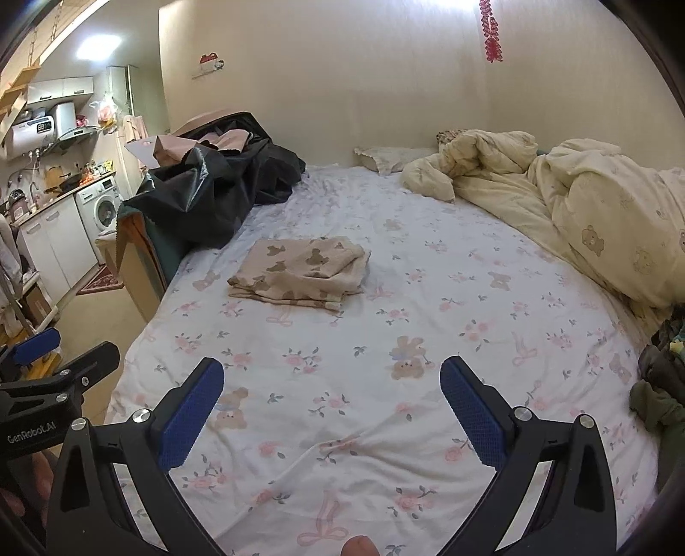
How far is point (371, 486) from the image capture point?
0.652 feet

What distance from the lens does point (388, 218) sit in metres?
0.72

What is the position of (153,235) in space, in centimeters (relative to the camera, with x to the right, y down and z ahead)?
(-36.7, -10.0, 44.3)

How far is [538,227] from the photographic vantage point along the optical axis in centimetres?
54.7

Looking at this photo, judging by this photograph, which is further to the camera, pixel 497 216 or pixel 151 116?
pixel 151 116

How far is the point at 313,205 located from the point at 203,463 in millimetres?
826

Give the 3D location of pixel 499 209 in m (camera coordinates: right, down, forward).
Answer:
(0.514, -0.232, 0.678)

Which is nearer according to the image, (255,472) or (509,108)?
(255,472)

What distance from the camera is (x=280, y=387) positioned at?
0.31m

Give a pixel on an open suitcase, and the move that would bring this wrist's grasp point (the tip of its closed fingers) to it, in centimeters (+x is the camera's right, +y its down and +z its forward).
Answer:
(223,128), offset (-60.4, -89.3, 104.4)

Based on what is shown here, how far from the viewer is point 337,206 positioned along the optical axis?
0.85m

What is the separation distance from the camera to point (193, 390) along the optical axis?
82mm

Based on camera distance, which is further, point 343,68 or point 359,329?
point 343,68

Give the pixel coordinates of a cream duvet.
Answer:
[600,213]

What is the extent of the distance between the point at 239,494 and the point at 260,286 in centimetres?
36.1

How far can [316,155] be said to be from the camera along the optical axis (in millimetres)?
1449

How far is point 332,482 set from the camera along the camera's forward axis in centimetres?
20.5

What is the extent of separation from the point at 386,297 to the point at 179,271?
44.6cm

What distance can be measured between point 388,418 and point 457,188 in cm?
88.8
